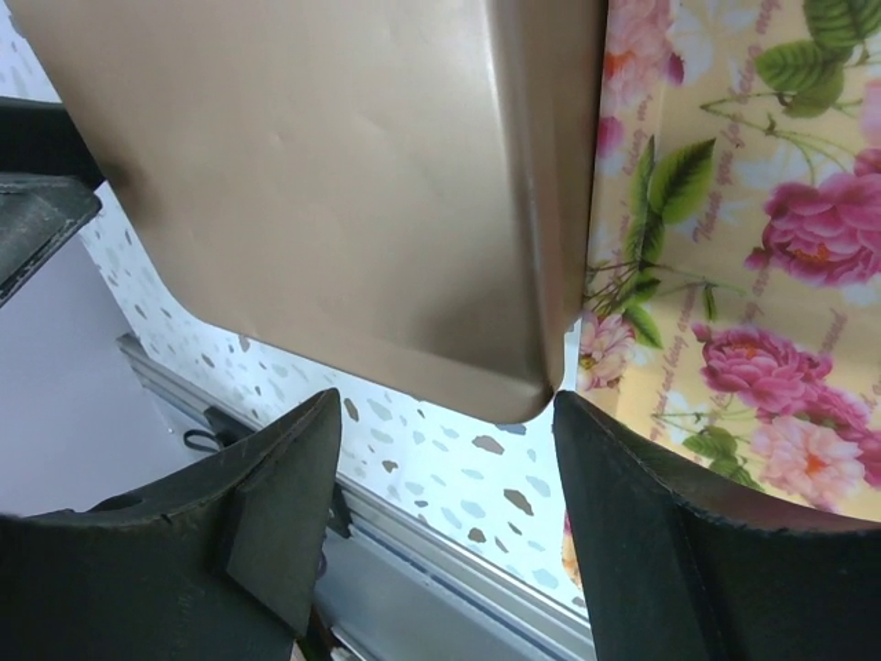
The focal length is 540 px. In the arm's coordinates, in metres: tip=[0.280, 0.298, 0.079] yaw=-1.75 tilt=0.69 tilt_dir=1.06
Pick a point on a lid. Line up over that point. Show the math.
Lid: at (350, 179)
Spot straight below the gripper: (460, 391)
Gap right in the image ≈ -0.029 m
Gap up in the image ≈ 0.058 m
Image right, in the arm's axes = (cos(yaw), sin(yaw)) = (cos(-1.75), sin(-1.75)) = (-0.178, -0.984)
Image up, in the arm's axes = (-sin(yaw), cos(yaw)) = (0.984, -0.178)
Move = gap right · image right + gap up · image up = -0.029 · (-0.178, -0.984) + 0.058 · (0.984, -0.178) = (0.062, 0.018) m
Target = tip + move = (0.280, 0.298) + (0.062, 0.018) = (0.342, 0.316) m
Distance to move = √(0.062² + 0.018²) = 0.065 m
Already lined up (within 0.02 m)? 0.065 ≥ 0.02, so no
